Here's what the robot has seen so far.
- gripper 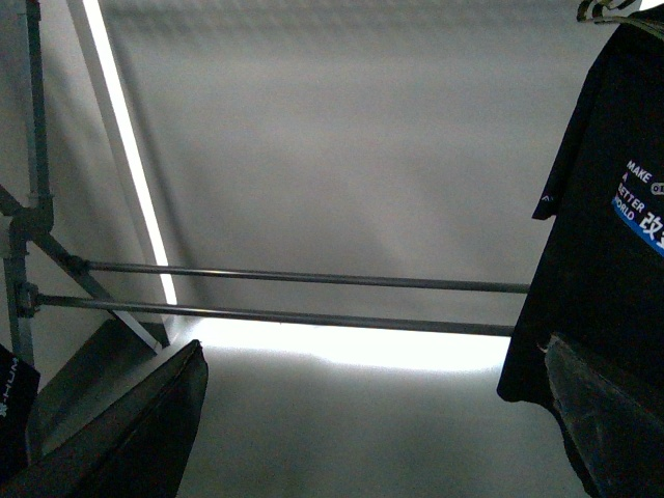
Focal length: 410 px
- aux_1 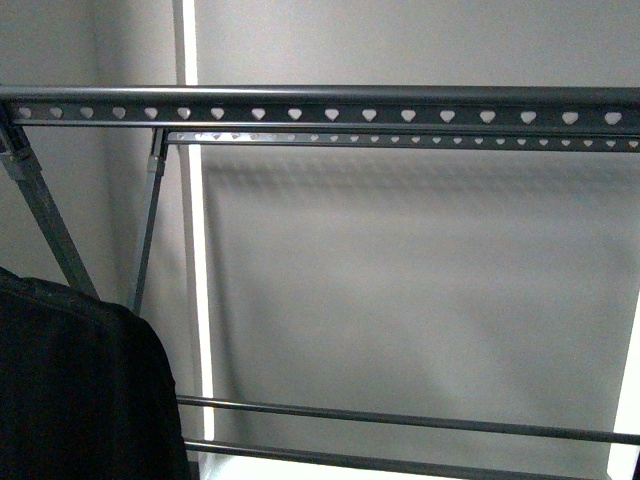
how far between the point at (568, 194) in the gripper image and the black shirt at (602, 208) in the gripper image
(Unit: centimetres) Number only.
5.5
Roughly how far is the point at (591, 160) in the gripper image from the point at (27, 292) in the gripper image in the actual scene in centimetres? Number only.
127.5
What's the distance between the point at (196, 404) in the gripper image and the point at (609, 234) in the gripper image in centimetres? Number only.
74.8
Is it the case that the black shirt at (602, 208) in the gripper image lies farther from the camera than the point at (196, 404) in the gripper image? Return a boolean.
true
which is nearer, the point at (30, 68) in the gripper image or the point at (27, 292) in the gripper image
point at (30, 68) in the gripper image
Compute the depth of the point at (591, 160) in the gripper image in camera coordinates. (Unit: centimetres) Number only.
64.9
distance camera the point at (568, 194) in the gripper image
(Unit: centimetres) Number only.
68.6
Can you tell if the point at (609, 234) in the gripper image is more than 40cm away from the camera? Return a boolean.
true
